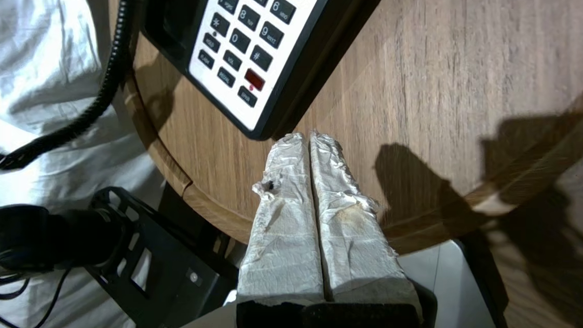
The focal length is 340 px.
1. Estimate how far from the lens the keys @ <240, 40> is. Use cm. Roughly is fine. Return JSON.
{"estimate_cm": 21}
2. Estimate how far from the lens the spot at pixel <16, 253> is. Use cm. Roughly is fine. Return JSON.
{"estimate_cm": 38}
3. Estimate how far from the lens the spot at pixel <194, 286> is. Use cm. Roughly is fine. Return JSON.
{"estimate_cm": 46}
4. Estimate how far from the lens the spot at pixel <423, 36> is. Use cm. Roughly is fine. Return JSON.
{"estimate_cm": 19}
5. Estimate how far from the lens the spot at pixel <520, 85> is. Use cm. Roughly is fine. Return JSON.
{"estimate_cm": 17}
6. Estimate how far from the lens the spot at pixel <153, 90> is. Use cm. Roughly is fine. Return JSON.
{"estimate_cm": 32}
